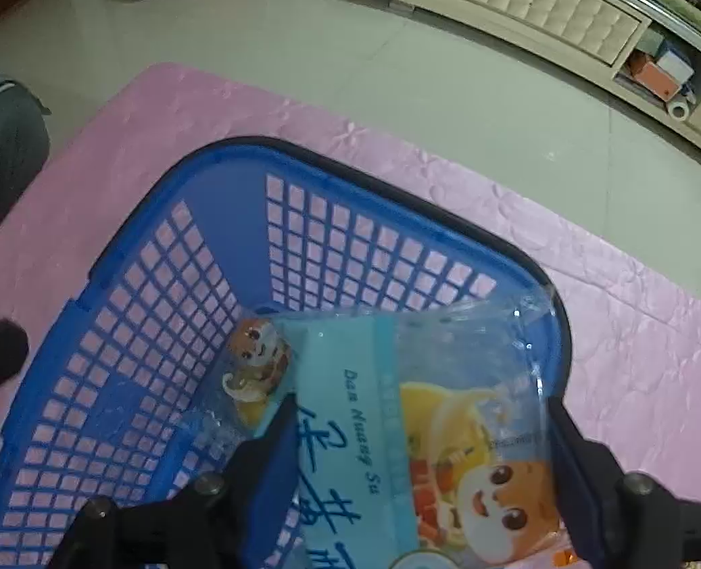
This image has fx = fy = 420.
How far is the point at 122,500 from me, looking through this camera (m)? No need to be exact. 0.19
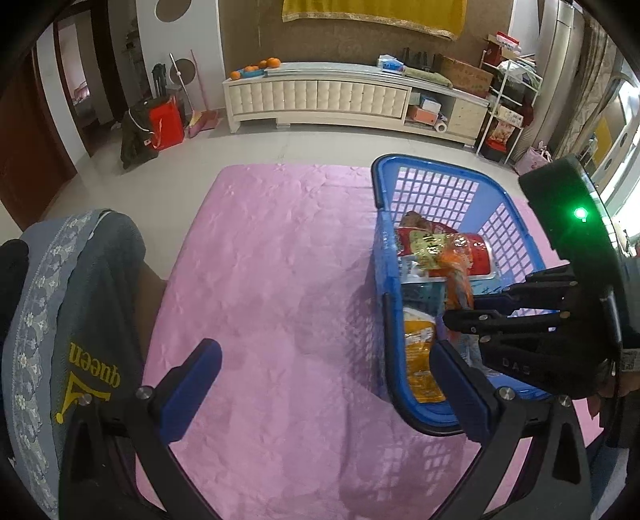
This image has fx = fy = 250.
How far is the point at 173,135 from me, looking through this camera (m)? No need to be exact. 1.28
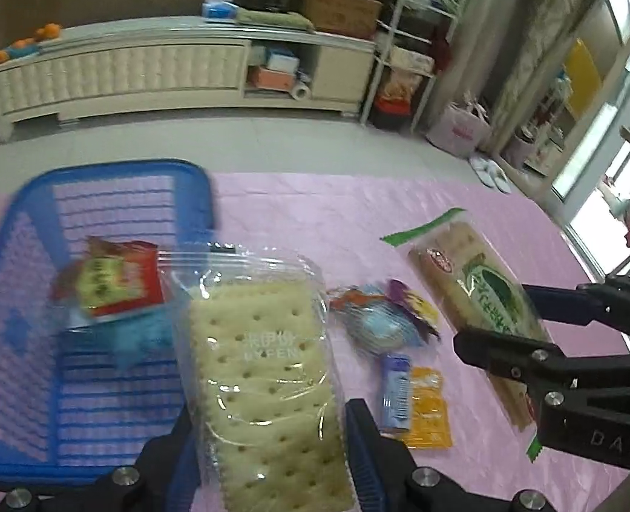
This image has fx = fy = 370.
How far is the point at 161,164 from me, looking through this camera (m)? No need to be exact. 0.30
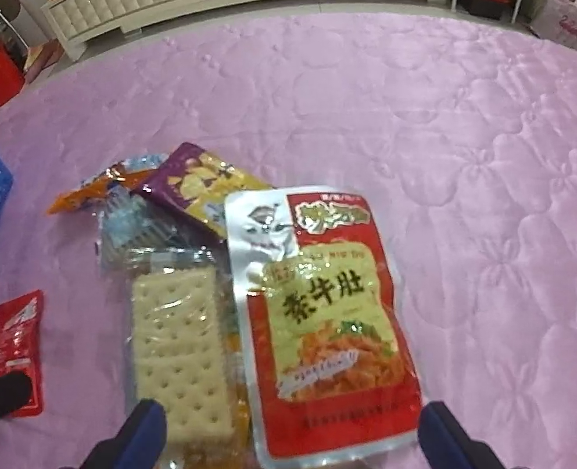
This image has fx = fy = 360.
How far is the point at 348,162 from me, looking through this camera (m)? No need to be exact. 0.24
